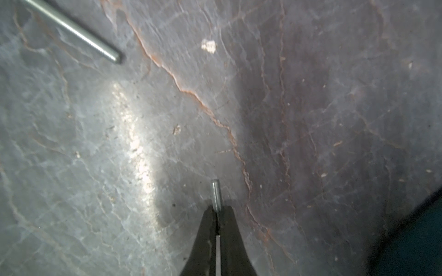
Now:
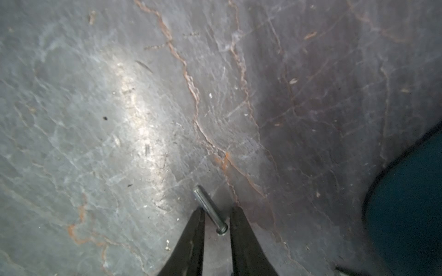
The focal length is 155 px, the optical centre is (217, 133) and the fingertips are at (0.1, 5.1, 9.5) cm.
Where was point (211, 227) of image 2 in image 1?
out of view
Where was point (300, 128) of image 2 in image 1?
[326, 209]
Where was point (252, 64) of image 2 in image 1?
[295, 163]
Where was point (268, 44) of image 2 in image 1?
[308, 150]
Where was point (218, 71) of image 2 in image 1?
[269, 168]
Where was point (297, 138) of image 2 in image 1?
[323, 216]
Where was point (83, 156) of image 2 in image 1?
[149, 236]
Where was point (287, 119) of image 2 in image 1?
[317, 202]
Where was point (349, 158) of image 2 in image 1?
[360, 230]
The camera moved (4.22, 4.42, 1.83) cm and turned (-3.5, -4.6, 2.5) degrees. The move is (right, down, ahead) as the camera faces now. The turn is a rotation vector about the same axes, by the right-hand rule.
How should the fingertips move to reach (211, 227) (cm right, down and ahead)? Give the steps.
Same point in image 1: out of view, so can't triangulate
Depth by eye: about 10.3 cm
Right of the camera: about -0.4 cm
Down from the camera: about 5.9 cm
Offset = (right, down, depth) - fingertips = (-0.4, 5.9, 10.3) - (0.1, 5.1, 9.5) = (-0.5, 0.8, 0.8) cm
If I closed now, would that point be between the fingertips? maybe
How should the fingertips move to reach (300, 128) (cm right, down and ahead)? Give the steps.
Same point in image 1: (326, 209)
Lens distortion: small, but non-square pixels can throw off triangulation
Depth by eye: about 9.2 cm
Right of the camera = (x - centre x) * depth / focal length = (300 - 217) * 9.2 / 155 = 4.9 cm
Down from the camera = (y - centre y) * depth / focal length = (128 - 133) * 9.2 / 155 = -0.3 cm
Offset = (right, down, depth) - fingertips = (4.9, -0.3, 9.2) - (0.1, 5.1, 9.5) = (4.8, -5.4, -0.3) cm
If I closed now, would that point be between the fingertips? no
